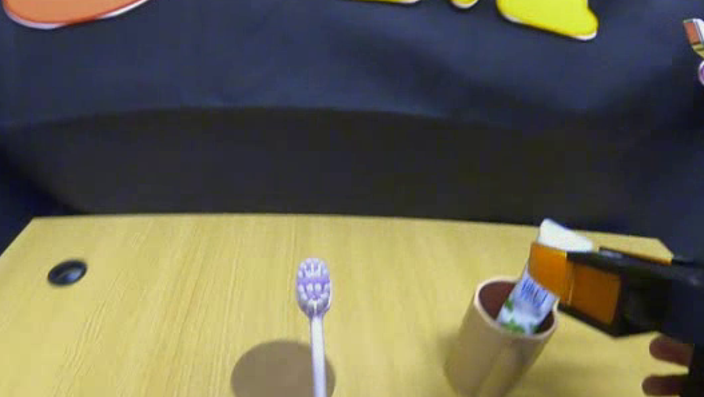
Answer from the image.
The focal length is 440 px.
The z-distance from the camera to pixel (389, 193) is 69.8 cm.
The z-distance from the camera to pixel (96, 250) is 51.8 cm.
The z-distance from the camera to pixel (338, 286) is 51.1 cm.
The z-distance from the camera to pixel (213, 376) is 35.5 cm.
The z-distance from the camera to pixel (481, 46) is 57.8 cm.
